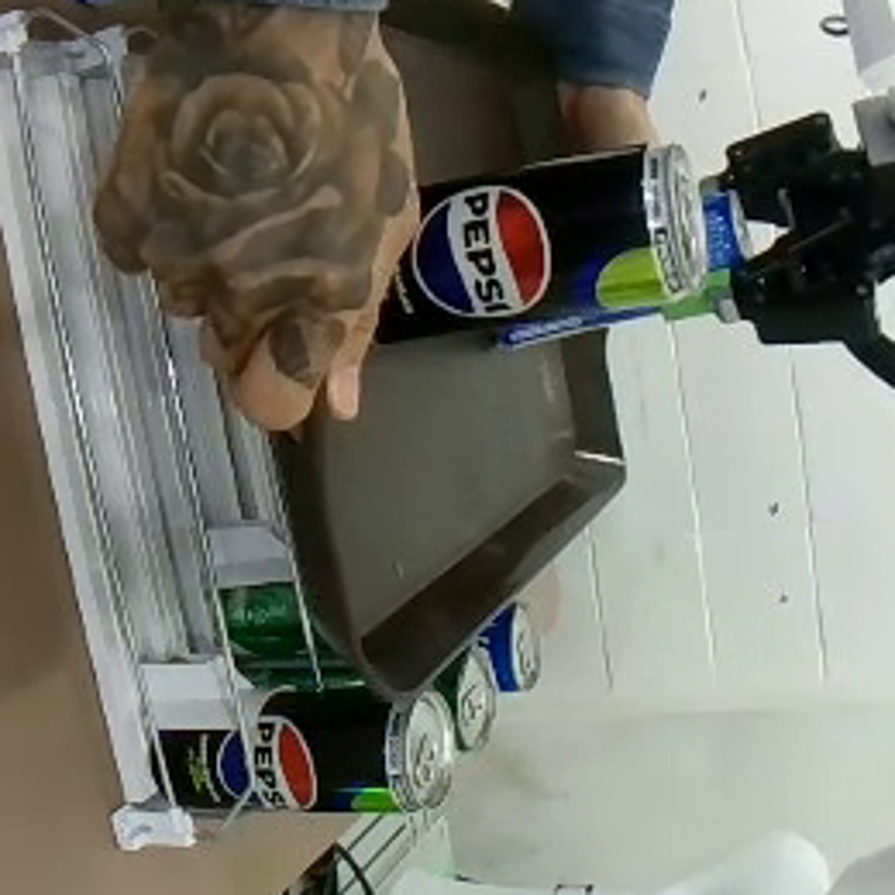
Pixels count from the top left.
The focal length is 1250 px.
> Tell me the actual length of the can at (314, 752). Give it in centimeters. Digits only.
14
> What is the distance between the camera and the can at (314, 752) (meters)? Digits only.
0.53
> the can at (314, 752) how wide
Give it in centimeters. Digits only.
5
